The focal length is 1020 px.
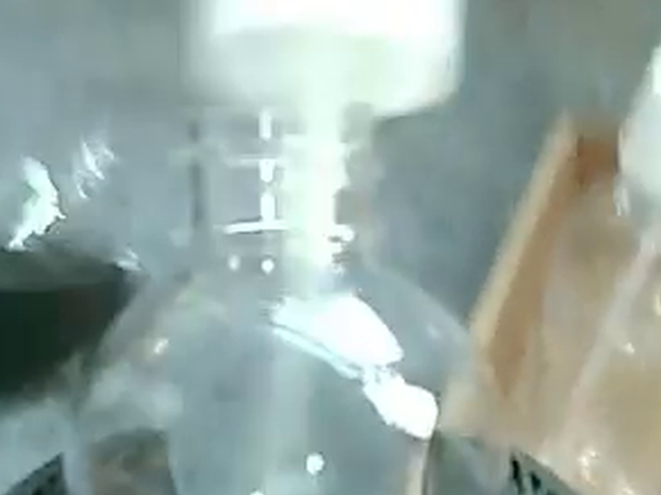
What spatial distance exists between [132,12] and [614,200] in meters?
0.274

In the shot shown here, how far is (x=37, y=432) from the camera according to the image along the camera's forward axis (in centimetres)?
28.2

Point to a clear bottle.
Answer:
(257, 459)

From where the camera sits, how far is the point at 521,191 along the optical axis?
32.7 centimetres

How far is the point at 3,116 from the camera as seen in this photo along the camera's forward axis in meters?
0.375

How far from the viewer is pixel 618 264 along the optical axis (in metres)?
0.190

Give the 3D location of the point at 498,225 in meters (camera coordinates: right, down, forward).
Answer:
(0.053, -0.007, 0.319)

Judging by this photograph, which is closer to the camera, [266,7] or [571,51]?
[266,7]

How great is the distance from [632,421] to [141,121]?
20.0 cm

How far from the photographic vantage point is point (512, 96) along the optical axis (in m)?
0.360

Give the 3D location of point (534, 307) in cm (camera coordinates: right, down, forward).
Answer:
(5.8, 1.7, 29.0)

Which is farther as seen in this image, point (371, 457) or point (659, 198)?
point (659, 198)

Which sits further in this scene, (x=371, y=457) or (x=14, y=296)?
(x=14, y=296)

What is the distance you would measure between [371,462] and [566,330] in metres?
0.126

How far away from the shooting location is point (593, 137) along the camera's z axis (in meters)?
0.288

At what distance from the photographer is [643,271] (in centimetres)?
18.6

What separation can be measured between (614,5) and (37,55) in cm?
22.3

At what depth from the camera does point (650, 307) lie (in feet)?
0.615
